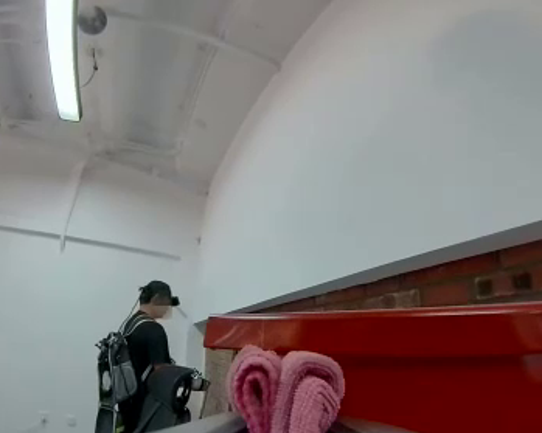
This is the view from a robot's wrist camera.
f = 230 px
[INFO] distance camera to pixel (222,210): 7 feet.
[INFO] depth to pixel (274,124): 5 feet.
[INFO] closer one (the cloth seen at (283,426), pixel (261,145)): The cloth seen at (283,426).
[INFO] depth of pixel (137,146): 9 feet.
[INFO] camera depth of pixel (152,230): 8 feet.
